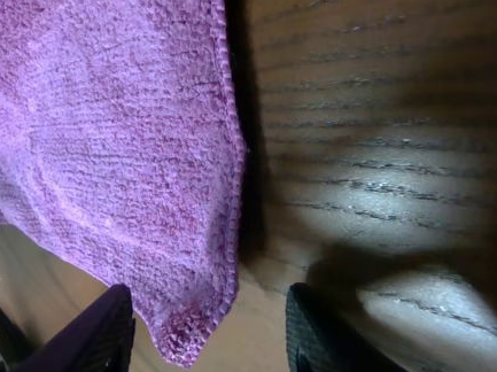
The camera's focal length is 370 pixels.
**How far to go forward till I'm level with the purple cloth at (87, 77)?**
about 6.7 cm

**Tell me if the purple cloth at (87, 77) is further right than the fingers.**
no

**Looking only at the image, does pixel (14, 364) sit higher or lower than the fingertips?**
lower

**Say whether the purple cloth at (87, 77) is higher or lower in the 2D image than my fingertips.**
higher

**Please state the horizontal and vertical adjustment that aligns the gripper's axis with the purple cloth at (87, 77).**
left by 4.3 cm, up by 4.7 cm

